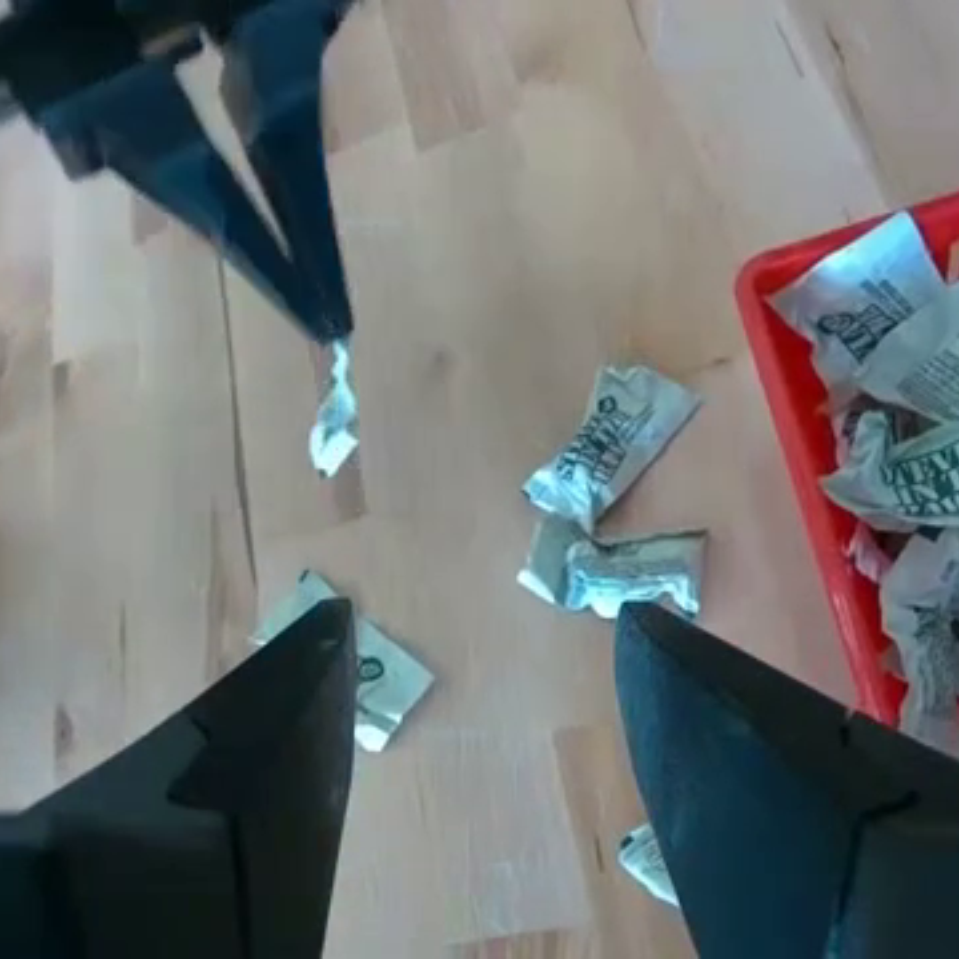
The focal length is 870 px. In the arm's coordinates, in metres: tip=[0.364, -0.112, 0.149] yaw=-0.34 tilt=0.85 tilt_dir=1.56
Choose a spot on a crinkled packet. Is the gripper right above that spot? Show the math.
Crinkled packet: pixel (643, 408)
Going straight down, the gripper lands at: (631, 774)
Error right in the picture: about 0.016 m
Error up in the picture: about 0.101 m
Picture right, in the arm's axes = (cos(yaw), sin(yaw)) = (cos(-0.34), sin(-0.34)) = (0.943, -0.333)
Picture up, in the arm's axes = (-sin(yaw), cos(yaw)) = (0.333, 0.943)
Move = error right * picture right + error up * picture up = 0.016 * (0.943, -0.333) + 0.101 * (0.333, 0.943) = (0.049, 0.090) m
Goal = tip + move = (0.364, -0.112) + (0.049, 0.090) = (0.413, -0.022) m
Distance to move = sqrt(0.049^2 + 0.090^2) = 0.102 m
Lined up (within 0.02 m)? 0.102 >= 0.02, so no
